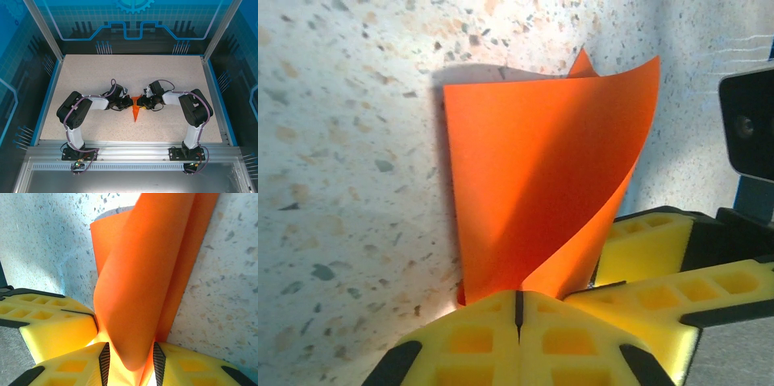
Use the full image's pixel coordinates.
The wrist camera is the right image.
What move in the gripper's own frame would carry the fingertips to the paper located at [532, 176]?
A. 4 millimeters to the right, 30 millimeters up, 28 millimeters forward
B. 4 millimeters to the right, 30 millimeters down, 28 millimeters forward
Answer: A
